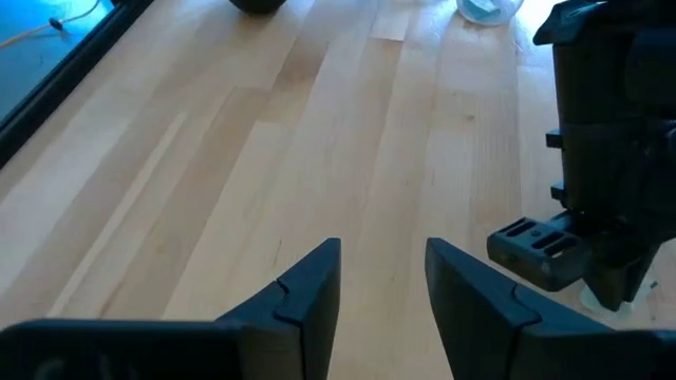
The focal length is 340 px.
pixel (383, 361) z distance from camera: 10 inches.
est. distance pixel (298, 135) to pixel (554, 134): 9 inches.
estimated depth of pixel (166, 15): 19 inches.
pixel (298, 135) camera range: 14 inches.
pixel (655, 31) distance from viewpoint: 6 inches.
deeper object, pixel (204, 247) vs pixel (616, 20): Pixel (204, 247).
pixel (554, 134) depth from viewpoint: 9 inches.
